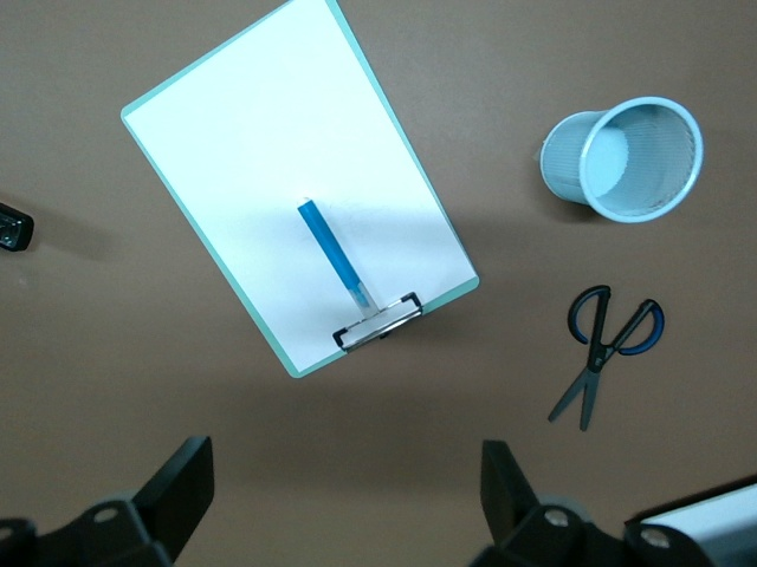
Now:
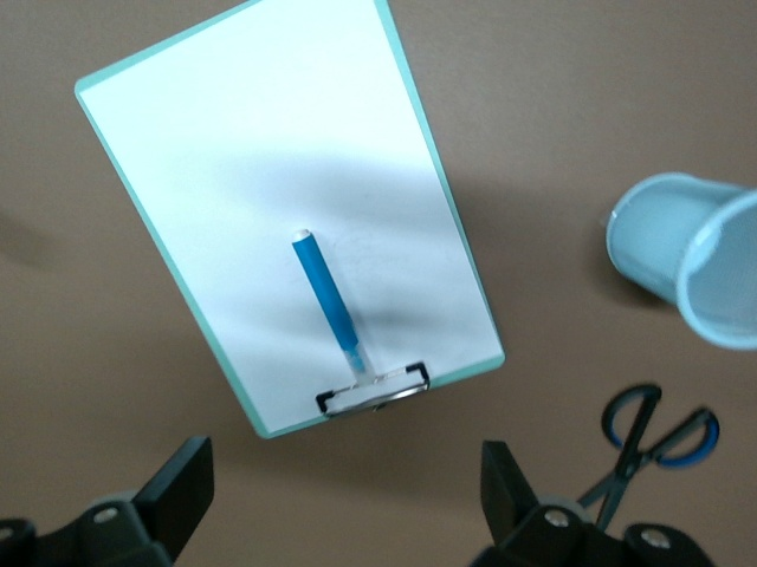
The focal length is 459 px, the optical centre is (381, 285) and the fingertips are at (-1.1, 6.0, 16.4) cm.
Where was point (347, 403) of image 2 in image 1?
[358, 336]
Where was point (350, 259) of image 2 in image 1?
[344, 215]
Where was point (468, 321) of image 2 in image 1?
[445, 254]
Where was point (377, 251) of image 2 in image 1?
[364, 206]
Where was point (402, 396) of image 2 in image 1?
[401, 323]
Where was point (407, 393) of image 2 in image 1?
[405, 320]
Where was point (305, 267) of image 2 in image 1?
[310, 225]
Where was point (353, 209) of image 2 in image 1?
[340, 176]
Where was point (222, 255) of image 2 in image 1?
[245, 227]
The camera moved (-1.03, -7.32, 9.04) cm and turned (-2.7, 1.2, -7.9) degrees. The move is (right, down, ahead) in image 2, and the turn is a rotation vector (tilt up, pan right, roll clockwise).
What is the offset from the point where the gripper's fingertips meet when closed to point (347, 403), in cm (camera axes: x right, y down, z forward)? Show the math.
Same point in image 1: (358, 336)
Lens distortion: small
With the camera's turn undone = (358, 336) rotated by (2.7, -1.2, 7.9) degrees = (343, 310)
Parallax in y = 310 - 403 = -93 px
Pixels from centre = 310 - 285 = 25 px
Depth = (focal length · move down - pixels from centre · move ahead) / parallax = (459 · (-7.32) - 25 · 9.04) / (-93) = (-3359.88 - 226) / (-93) = -3585.88 / (-93) = 38.6 cm
Right of the camera = (x - centre x) · depth / focal length = (347 - 381) · 38.6 / 459 = -2.9 cm
Down from the camera = (y - centre y) · depth / focal length = (403 - 285) · 38.6 / 459 = 9.9 cm
From the fingertips = (right, down, depth) - fingertips = (-2.9, 9.9, 38.6) - (-1.1, 6.0, 16.4) = (-1.8, 3.9, 22.2) cm
Between the fingers? no
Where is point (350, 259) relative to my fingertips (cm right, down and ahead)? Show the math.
Same point in image 1: (344, 215)
Lens distortion: small
With the camera's turn undone = (344, 215) rotated by (2.7, -1.2, 7.9) degrees = (346, 187)
Parallax in y = 187 - 259 = -72 px
Pixels from centre = 187 - 285 = -98 px
Depth = (focal length · move down - pixels from centre · move ahead) / parallax = (459 · (-7.32) - (-98) · 9.04) / (-72) = (-3359.88 - (-885.92)) / (-72) = -2473.96 / (-72) = 34.4 cm
Right of the camera = (x - centre x) · depth / focal length = (350 - 381) · 34.4 / 459 = -2.3 cm
Down from the camera = (y - centre y) · depth / focal length = (259 - 285) · 34.4 / 459 = -1.9 cm
From the fingertips = (right, down, depth) - fingertips = (-2.3, -1.9, 34.4) - (-1.1, 6.0, 16.4) = (-1.2, -7.9, 18.0) cm
Between the fingers? no
